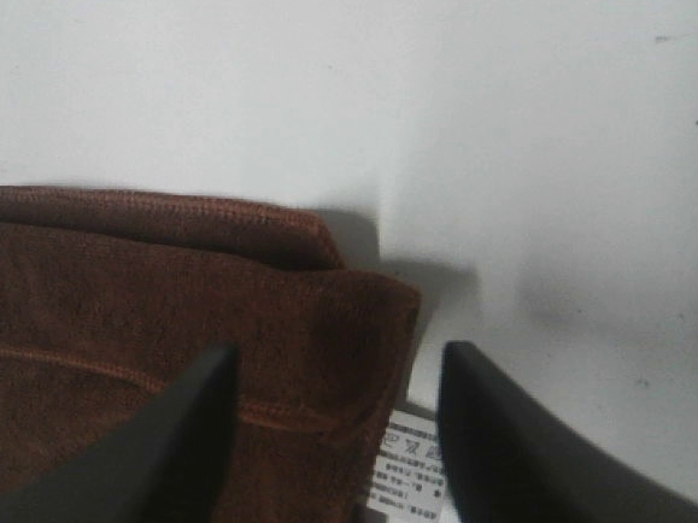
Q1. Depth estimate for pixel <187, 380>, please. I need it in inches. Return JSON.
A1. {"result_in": 3.9}

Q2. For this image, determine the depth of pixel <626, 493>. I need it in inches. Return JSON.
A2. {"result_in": 2.8}

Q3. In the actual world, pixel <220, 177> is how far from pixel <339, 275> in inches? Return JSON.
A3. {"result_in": 2.1}

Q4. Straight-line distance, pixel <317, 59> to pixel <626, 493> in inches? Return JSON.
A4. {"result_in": 5.3}

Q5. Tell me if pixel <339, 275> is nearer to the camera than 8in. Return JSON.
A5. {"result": true}

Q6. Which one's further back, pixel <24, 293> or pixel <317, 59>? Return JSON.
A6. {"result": "pixel <24, 293>"}

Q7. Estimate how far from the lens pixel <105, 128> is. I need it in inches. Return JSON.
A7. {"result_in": 7.9}

